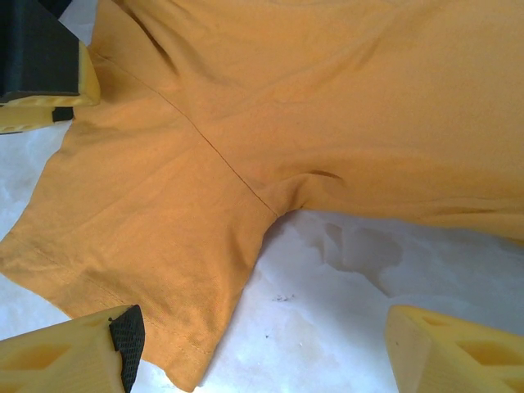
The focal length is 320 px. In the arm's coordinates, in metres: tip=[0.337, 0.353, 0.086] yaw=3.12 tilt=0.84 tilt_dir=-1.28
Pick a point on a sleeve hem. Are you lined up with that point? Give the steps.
Sleeve hem: pixel (170, 347)
Spot straight below the gripper: (311, 317)
Offset right in the picture ≈ -0.079 m
Offset up in the picture ≈ -0.016 m
Picture right, in the arm's axes = (cos(yaw), sin(yaw)) = (cos(3.12), sin(3.12)) = (-1.000, 0.022)
Picture up, in the arm's axes = (-sin(yaw), cos(yaw)) = (-0.022, -1.000)
Move = offset right · picture right + offset up · picture up = -0.079 · (-1.000, 0.022) + (-0.016) · (-0.022, -1.000) = (0.079, 0.014) m
New position = tip + move = (0.337, 0.353) + (0.079, 0.014) = (0.416, 0.367) m
Distance to move = √(0.079² + 0.014²) = 0.080 m
Lined up (within 0.02 m)? 0.080 ≥ 0.02, so no
